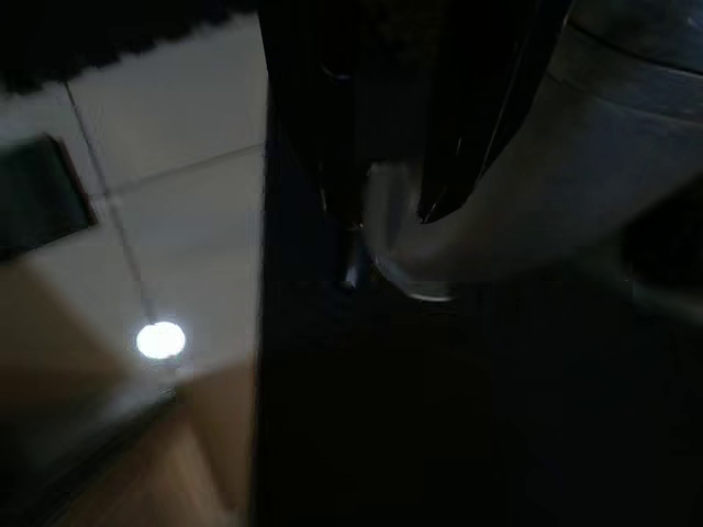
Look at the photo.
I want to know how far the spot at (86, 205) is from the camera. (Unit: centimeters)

57.9 cm

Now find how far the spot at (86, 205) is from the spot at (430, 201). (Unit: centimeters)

60.9 cm

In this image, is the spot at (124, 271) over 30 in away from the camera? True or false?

false

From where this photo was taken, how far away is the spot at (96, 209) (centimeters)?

58.1 cm

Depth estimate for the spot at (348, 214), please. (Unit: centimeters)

10.9 cm

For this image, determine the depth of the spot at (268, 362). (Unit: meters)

0.616 m

